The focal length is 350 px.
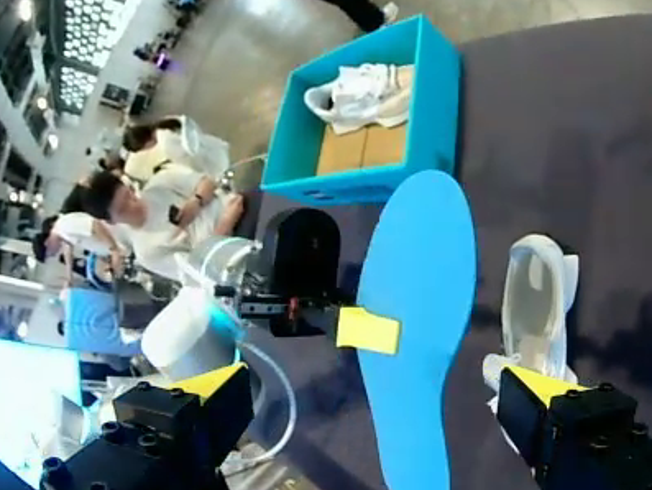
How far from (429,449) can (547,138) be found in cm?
46.7

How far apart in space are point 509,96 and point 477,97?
0.063m

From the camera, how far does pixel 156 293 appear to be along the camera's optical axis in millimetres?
2338

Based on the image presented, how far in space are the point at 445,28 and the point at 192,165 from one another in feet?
5.515

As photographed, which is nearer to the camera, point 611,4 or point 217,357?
point 217,357

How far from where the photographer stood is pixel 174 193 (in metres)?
1.529

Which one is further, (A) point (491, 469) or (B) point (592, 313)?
(A) point (491, 469)

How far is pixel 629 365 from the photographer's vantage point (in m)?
0.293

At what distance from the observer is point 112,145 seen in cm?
628.7

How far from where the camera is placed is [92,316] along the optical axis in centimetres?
244.7

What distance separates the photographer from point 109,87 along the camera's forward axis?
226.57 inches

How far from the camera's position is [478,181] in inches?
20.08

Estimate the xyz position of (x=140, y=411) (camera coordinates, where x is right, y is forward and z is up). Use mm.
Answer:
(-50, 73, -42)

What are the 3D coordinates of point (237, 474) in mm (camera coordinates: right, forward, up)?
(-331, 965, -769)

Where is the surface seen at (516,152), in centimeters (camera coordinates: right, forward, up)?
(29.3, 46.7, 14.7)

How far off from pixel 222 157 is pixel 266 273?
6.935 ft

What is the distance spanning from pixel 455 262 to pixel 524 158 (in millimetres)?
381

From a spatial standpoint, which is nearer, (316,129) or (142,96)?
(316,129)

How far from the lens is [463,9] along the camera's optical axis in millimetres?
1492

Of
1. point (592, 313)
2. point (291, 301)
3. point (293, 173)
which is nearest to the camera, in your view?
point (291, 301)

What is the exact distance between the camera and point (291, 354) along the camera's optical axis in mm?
779

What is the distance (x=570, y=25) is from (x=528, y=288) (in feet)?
1.562

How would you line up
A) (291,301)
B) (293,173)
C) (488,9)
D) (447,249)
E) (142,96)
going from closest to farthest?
(447,249) < (291,301) < (293,173) < (488,9) < (142,96)
